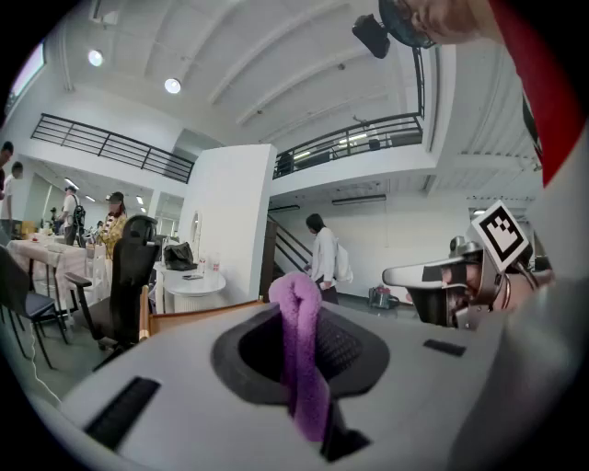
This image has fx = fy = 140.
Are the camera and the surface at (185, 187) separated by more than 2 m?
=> Yep.
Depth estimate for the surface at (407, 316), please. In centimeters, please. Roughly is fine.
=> 183 cm.
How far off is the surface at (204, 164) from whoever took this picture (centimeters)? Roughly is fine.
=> 266 cm.
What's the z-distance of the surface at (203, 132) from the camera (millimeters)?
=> 3669 mm.
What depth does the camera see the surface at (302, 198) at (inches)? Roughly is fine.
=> 144 in.
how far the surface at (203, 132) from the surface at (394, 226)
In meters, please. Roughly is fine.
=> 6.42 m.
